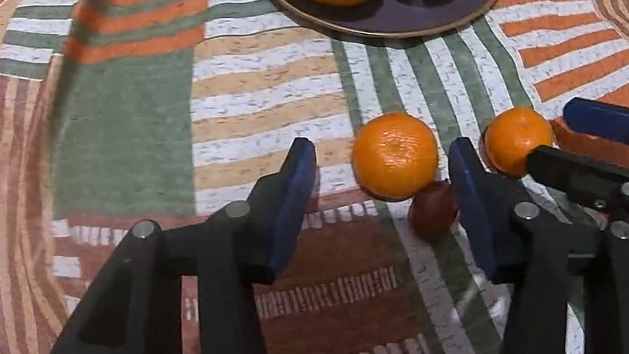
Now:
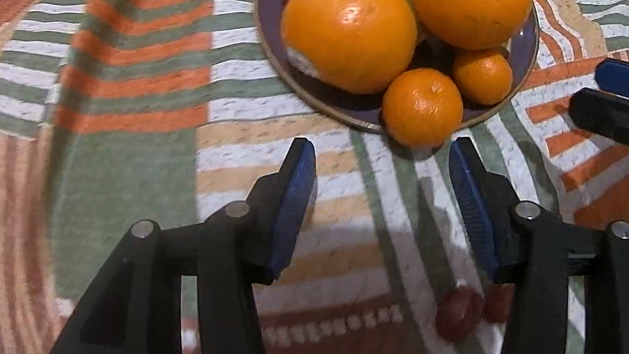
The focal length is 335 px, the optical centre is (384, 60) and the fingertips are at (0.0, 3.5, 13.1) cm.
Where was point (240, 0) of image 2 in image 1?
out of view
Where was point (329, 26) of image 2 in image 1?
out of view
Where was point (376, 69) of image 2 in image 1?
out of view
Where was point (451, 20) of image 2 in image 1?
out of view
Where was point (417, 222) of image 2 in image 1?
[391, 116]
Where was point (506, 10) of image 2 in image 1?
out of view
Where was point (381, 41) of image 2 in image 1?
out of view
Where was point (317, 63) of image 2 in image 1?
out of view
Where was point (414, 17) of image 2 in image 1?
out of view
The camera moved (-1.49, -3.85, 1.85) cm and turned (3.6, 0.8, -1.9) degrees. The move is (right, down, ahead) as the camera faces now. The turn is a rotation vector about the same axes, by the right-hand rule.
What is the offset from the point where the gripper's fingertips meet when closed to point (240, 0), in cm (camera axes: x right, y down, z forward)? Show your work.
Same point in image 1: out of view, so can't triangulate
Estimated depth: about 20.7 cm
Right of the camera: about -9.7 cm
Down from the camera: about -4.0 cm
From the fingertips = (right, down, depth) - fingertips = (-9.7, -4.0, 20.7) - (0.0, 3.5, 13.1) = (-9.7, -7.5, 7.6) cm
Between the fingers? no
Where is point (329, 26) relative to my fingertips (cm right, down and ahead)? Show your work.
Same point in image 1: out of view, so can't triangulate
Estimated depth: about 14.1 cm
Right of the camera = (x - centre x) * depth / focal length = (329 - 384) * 14.1 / 335 = -2.3 cm
Down from the camera = (y - centre y) * depth / focal length = (26 - 60) * 14.1 / 335 = -1.4 cm
From the fingertips = (right, down, depth) - fingertips = (-2.3, -1.4, 14.1) - (0.0, 3.5, 13.1) = (-2.3, -4.9, 1.0) cm
Between the fingers? no
